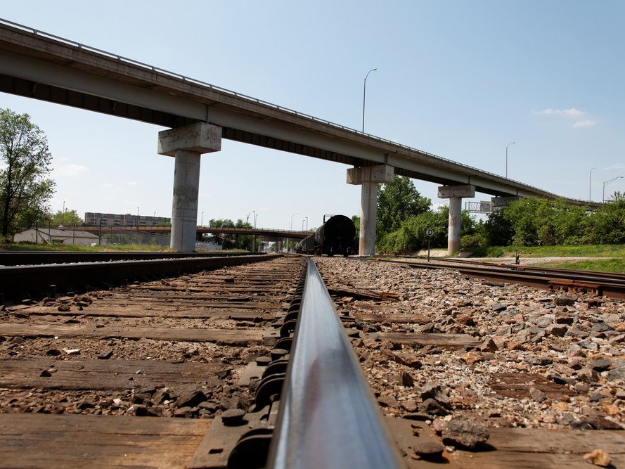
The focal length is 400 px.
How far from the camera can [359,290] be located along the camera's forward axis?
5.94 metres

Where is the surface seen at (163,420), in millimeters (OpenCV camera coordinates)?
(-494, 614, 1333)

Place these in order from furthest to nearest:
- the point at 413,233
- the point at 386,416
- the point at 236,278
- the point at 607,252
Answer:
the point at 413,233 → the point at 607,252 → the point at 236,278 → the point at 386,416

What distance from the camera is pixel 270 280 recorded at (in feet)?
22.7

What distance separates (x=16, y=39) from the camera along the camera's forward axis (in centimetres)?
1685

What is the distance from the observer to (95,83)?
2019 cm

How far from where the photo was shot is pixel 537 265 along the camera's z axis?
20383mm

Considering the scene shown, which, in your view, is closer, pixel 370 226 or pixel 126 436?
pixel 126 436

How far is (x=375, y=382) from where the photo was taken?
1962mm

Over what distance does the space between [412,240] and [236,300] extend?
1836 inches

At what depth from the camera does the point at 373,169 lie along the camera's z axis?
1380 inches

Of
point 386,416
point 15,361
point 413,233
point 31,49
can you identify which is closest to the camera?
point 386,416

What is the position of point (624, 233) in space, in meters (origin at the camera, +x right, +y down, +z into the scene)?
(21.48, -0.10, 28.11)

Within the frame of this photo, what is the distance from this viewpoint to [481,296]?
5.71 meters

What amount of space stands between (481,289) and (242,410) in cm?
593

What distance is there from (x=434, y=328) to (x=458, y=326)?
0.18 metres

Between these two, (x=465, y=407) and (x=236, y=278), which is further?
(x=236, y=278)

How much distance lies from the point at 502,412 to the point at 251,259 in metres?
15.0

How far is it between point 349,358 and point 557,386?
5.53 feet

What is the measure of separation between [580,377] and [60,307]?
368 centimetres

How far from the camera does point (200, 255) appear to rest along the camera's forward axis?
52.9 ft

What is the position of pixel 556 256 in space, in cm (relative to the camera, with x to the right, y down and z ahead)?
(1493, 133, 2496)

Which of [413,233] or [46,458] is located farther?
[413,233]
